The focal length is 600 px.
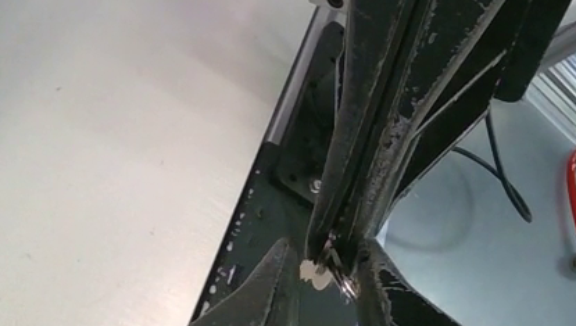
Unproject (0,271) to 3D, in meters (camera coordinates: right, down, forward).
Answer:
(-0.151, 0.057, 0.324)

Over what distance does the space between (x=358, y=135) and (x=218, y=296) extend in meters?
0.27

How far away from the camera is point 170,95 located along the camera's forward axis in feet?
1.43

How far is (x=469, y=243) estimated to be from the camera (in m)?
0.57

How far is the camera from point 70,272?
344mm

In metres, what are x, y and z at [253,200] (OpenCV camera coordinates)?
(-0.025, 0.027, 0.438)

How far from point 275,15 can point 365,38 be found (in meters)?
0.41

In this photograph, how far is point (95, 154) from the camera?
1.256ft

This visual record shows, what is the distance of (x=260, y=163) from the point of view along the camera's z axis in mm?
457

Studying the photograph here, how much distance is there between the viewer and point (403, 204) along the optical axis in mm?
536

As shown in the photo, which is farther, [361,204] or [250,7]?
[250,7]

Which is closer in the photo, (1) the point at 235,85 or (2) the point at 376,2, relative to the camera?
(2) the point at 376,2

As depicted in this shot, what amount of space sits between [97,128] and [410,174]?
0.27 m

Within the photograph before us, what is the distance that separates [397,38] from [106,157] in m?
0.28

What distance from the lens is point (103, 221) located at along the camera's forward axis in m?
0.37

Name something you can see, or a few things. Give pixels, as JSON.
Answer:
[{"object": "key", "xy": [314, 275]}]

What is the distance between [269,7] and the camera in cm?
54.3

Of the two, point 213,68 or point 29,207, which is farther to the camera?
point 213,68
